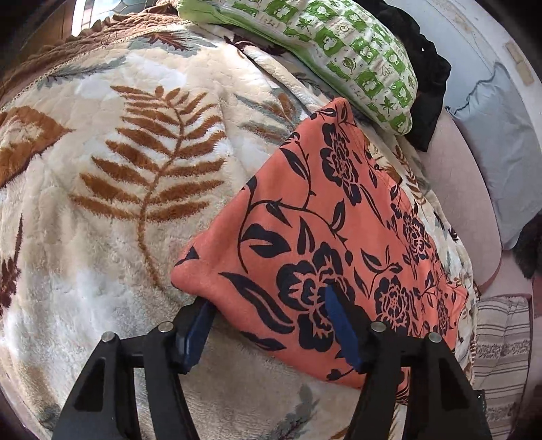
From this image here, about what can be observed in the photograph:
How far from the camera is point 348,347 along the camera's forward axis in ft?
0.247

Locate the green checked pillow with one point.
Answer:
[355,58]

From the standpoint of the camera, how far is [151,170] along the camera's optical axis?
12.2 centimetres

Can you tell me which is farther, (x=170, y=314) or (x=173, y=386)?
(x=170, y=314)

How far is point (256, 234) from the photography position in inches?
4.55

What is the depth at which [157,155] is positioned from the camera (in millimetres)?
127

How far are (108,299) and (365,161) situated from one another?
28.6 centimetres

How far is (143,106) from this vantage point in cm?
13.3

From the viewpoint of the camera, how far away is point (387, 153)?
34.0cm

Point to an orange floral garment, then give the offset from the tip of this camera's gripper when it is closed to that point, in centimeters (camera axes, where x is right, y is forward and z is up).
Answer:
[325, 237], offset (3.9, 1.2, 3.2)

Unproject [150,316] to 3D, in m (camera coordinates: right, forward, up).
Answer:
(-0.064, 0.091, -0.045)

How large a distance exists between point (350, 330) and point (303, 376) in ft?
0.268

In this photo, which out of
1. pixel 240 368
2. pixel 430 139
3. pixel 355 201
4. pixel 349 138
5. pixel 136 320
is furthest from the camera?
pixel 430 139

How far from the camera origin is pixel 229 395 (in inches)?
3.80

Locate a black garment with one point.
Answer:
[427, 68]

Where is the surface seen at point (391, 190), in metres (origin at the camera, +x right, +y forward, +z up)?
(0.166, 0.247, 0.058)

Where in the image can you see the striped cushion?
[501, 338]

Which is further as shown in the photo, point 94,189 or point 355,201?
point 355,201

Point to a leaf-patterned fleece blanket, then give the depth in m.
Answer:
[101, 210], 0.094 m

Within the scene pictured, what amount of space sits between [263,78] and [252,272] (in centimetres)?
24.7

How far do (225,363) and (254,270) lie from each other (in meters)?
0.060

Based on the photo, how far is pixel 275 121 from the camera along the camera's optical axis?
0.659 feet
